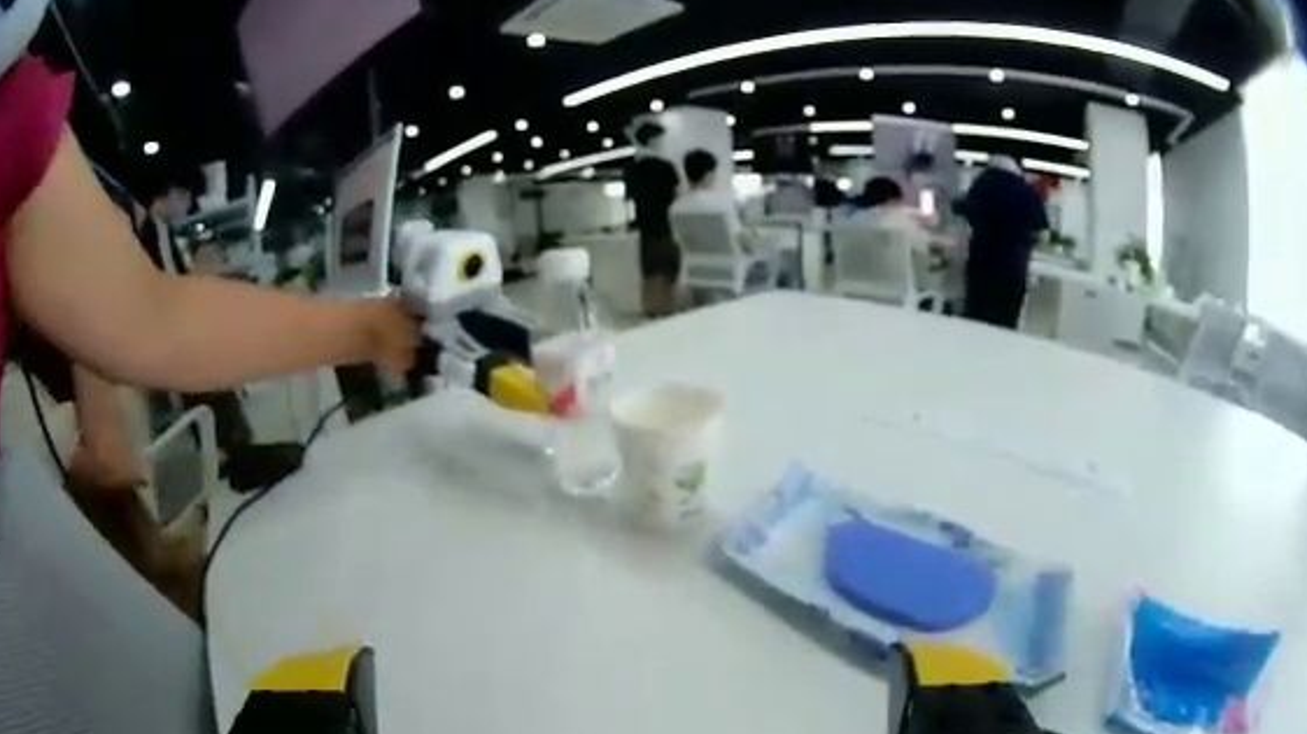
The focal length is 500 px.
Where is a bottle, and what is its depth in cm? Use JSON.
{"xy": [576, 355], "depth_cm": 32.4}
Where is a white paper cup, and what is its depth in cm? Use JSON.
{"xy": [669, 446], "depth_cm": 28.2}
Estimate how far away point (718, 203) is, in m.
2.609
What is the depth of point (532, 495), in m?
0.375
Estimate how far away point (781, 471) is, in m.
0.373
